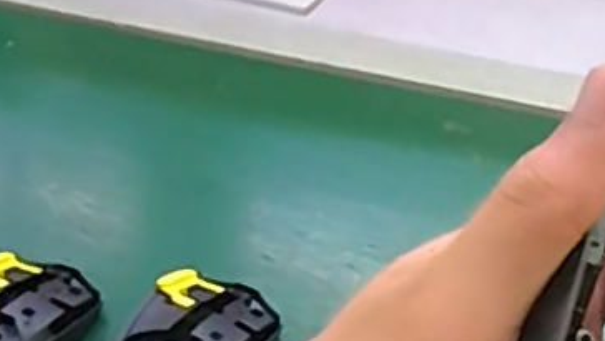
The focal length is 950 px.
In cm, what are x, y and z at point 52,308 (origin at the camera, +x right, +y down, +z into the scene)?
(-12.5, 7.0, 48.7)

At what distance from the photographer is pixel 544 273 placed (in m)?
0.178

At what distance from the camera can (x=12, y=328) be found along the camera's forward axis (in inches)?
18.40

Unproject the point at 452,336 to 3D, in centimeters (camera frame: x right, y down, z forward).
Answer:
(2.9, 3.2, 17.8)

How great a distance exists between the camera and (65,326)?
1.588ft

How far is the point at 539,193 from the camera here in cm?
17.4

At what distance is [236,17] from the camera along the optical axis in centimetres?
76.2

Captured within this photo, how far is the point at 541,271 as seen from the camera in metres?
0.178

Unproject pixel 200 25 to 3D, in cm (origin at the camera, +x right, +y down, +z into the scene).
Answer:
(-7.8, -11.1, 75.2)

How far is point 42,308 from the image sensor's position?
483 mm

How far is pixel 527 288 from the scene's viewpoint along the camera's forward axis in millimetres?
179

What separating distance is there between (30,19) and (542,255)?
0.641 meters

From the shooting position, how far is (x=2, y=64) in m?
0.747
